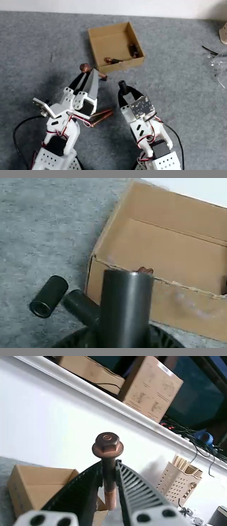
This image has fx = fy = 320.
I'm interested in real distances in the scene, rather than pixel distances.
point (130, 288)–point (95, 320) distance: 13.5 cm
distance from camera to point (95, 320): 24.7 cm
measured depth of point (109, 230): 28.1 cm
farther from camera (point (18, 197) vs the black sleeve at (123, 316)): point (18, 197)
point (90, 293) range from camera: 27.1 cm
